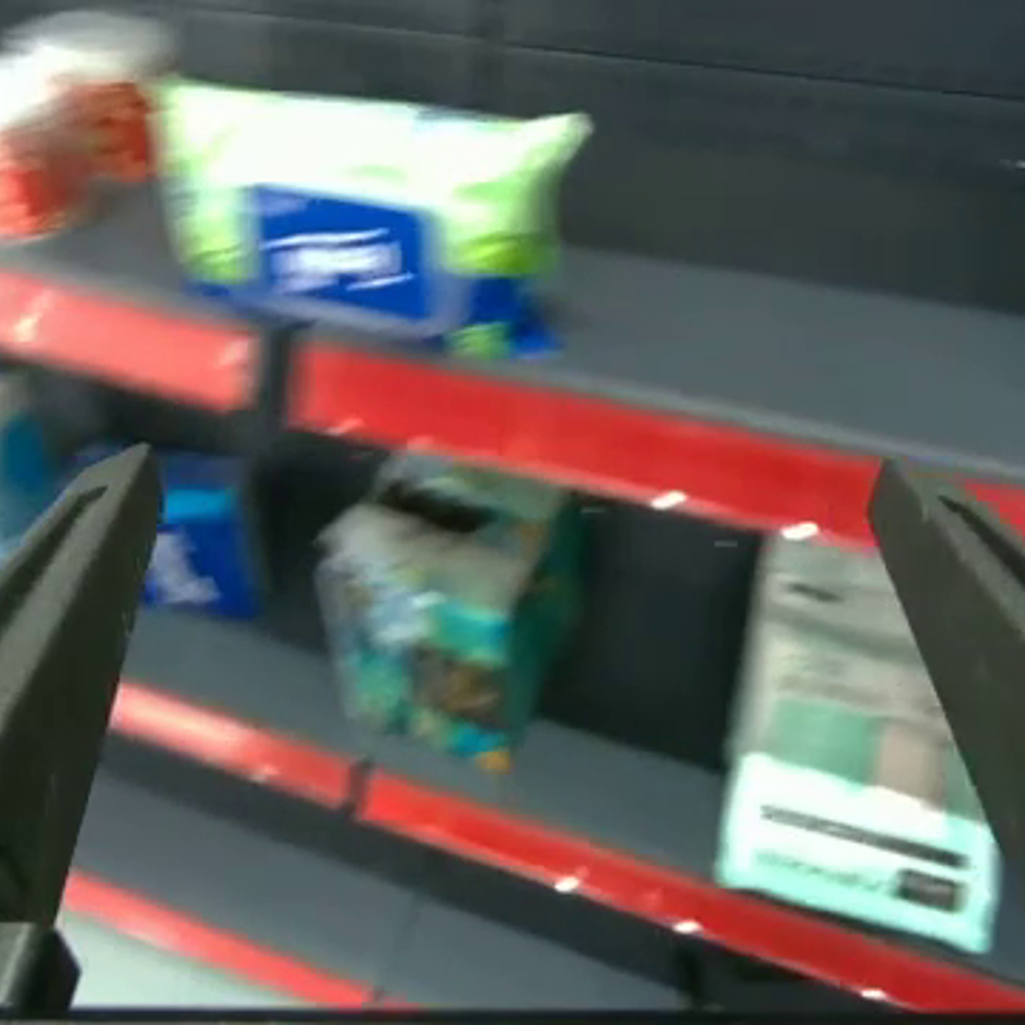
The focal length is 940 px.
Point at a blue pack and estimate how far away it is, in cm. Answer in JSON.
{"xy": [203, 579], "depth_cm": 84.3}
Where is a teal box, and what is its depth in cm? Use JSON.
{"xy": [448, 565], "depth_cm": 63.5}
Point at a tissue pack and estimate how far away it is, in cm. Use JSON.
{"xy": [855, 835], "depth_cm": 64.7}
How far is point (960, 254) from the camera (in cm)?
52.5
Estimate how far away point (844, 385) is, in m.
0.432
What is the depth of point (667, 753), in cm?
75.6
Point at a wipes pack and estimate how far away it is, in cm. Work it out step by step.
Pixel: (360, 212)
Endpoints: (356, 325), (376, 104)
Span in pixels = √((376 − 356)² + (325 − 104)²) = 222 px
Actual span ≈ 9.9 cm
Depth = focal length × actual span ÷ span in pixels = 940 × 9.9 ÷ 222 = 41.9 cm
